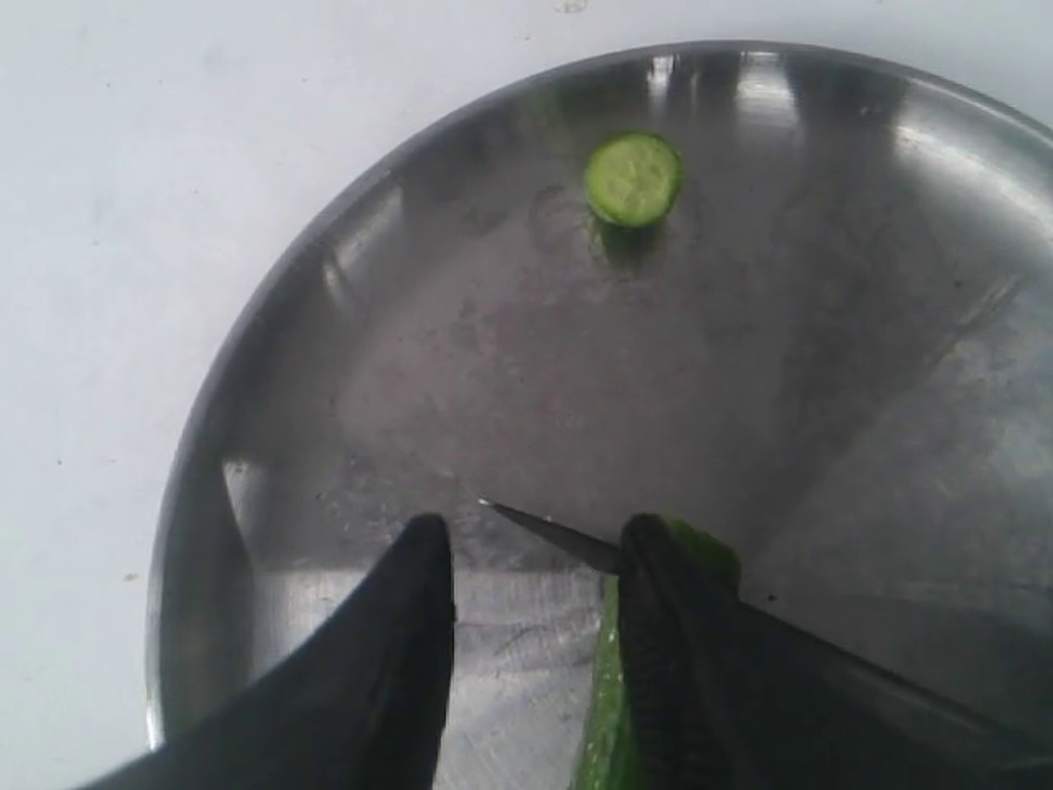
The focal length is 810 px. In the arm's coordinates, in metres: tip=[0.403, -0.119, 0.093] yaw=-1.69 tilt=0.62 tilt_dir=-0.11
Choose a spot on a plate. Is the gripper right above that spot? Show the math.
Plate: at (807, 369)
Where the gripper would land: (532, 574)
Error right in the picture ~ 0.067 m
Error up in the picture ~ 0.047 m
Picture right, in the arm's axes = (cos(yaw), sin(yaw)) = (cos(-1.69), sin(-1.69)) = (-0.119, -0.993)
Picture up, in the arm's axes = (-sin(yaw), cos(yaw)) = (0.993, -0.119)
Move = error right * picture right + error up * picture up = 0.067 * (-0.119, -0.993) + 0.047 * (0.993, -0.119) = (0.039, -0.072) m
Target = tip + move = (0.403, -0.119) + (0.039, -0.072) = (0.442, -0.191) m
Length of the move = sqrt(0.039**2 + (-0.072)**2) = 0.082 m
Lined up (within 0.02 m)? 0.082 >= 0.02, so no
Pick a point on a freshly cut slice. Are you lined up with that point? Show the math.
Freshly cut slice: at (634, 171)
Where the gripper would land: (532, 574)
Error right in the picture ~ 0.025 m
Error up in the picture ~ 0.093 m
Picture right, in the arm's axes = (cos(yaw), sin(yaw)) = (cos(-1.69), sin(-1.69)) = (-0.119, -0.993)
Picture up, in the arm's axes = (-sin(yaw), cos(yaw)) = (0.993, -0.119)
Move = error right * picture right + error up * picture up = 0.025 * (-0.119, -0.993) + 0.093 * (0.993, -0.119) = (0.089, -0.036) m
Target = tip + move = (0.403, -0.119) + (0.089, -0.036) = (0.492, -0.155) m
Length of the move = sqrt(0.089**2 + (-0.036)**2) = 0.096 m
Lined up (within 0.02 m)? 0.096 >= 0.02, so no
